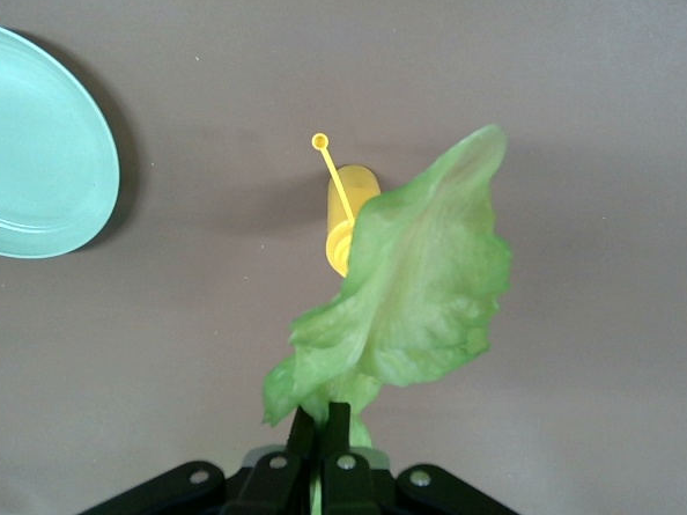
From this vantage point, how far off is the ruffled green lettuce leaf at (411, 288) (meters)?
0.133 meters
Compare the depth of the surface at (117, 252) and the surface at (329, 361); which is closer to the camera?
The surface at (329, 361)
Compute the norm of the vector from the surface at (1, 34) to the ruffled green lettuce leaf at (411, 288). Report lengths in meters.
0.398 meters
Tell me the distance from the camera to the surface at (224, 248). Report lengths in meters.
0.453 meters
